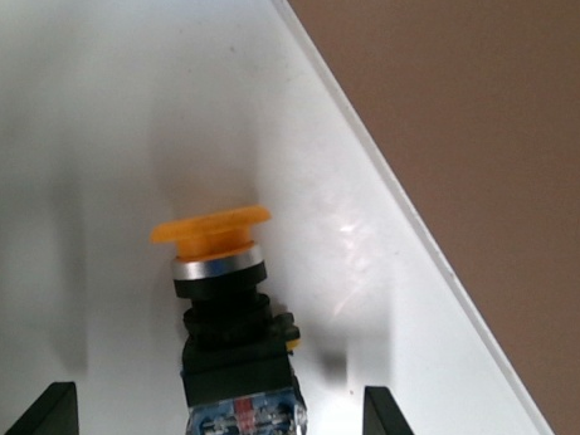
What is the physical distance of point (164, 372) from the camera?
0.576ft

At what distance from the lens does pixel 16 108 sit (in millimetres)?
172

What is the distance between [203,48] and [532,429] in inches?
7.29

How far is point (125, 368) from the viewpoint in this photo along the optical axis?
17.4cm

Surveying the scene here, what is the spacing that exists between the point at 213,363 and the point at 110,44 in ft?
0.391

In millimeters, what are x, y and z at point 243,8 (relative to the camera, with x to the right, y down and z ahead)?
(-17, -76, 177)

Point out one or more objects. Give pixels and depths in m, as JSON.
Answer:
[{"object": "drawer floor", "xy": [3, 169], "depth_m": 0.171}, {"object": "button", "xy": [230, 343], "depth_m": 0.149}]

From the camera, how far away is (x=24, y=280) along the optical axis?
0.563ft

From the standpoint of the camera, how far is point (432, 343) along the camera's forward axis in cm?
18.1

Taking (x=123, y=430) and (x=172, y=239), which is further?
(x=123, y=430)

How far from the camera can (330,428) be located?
0.591 feet

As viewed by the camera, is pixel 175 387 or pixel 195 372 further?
pixel 175 387

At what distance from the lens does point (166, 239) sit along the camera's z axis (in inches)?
5.88

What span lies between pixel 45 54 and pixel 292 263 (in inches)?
4.66

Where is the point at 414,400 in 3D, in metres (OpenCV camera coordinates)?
(0.046, 0.067, 0.181)

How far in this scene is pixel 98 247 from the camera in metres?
0.173

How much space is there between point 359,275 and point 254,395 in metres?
0.058

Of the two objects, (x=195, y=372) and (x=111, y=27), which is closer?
(x=195, y=372)
